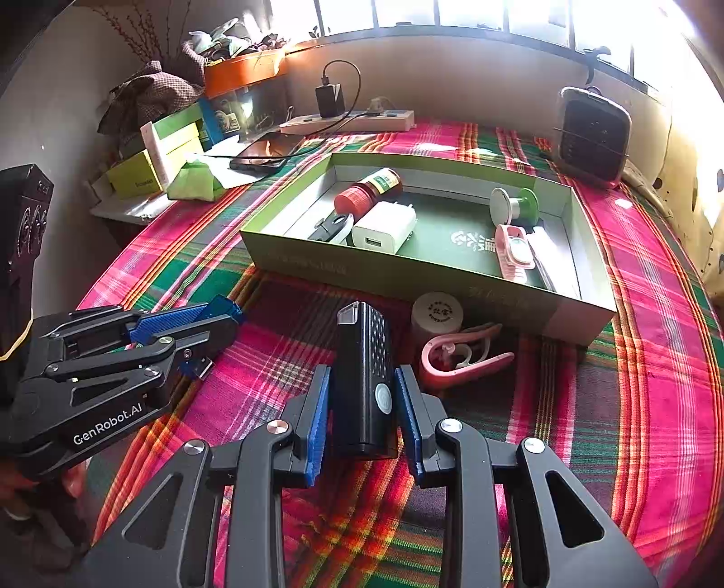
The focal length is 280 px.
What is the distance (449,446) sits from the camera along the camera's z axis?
0.072 metres

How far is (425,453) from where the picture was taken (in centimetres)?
7.1

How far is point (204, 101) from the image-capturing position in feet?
1.450

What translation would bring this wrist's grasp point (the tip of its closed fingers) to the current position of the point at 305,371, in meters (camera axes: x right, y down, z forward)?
(-0.030, 0.000, 0.015)

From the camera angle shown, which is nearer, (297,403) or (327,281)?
(297,403)

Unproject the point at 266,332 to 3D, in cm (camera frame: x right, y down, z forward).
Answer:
(-5.8, 1.8, 16.5)

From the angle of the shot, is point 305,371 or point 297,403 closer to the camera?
point 297,403

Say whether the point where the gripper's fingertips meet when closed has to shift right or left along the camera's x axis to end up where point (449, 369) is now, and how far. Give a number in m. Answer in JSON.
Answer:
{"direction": "right", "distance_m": 0.042}

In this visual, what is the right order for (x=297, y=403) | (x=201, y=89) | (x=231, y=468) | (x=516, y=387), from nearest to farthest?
(x=231, y=468), (x=297, y=403), (x=516, y=387), (x=201, y=89)

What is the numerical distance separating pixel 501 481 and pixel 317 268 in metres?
0.151

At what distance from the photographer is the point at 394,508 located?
95 millimetres

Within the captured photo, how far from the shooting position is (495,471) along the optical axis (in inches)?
2.50

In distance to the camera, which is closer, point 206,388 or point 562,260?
point 206,388

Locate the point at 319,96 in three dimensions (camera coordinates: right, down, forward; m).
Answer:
(-0.075, -0.386, 0.409)

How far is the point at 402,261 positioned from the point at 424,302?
0.024 m

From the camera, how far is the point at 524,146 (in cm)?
34.7

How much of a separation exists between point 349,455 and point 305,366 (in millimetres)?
64

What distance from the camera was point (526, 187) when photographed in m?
0.202

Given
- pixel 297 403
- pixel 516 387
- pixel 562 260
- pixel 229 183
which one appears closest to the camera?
pixel 297 403

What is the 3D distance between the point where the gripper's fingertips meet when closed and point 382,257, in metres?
0.063

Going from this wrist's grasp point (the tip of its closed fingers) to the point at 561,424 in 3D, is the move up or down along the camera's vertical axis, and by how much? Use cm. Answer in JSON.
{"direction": "down", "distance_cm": 2.5}

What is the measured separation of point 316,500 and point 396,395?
0.062 m

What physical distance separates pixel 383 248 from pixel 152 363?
0.503 ft

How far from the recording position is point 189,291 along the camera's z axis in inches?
7.88

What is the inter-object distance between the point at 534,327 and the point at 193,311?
20.1cm

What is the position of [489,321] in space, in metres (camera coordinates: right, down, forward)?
(0.074, 0.010, 0.146)

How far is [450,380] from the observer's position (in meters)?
0.120
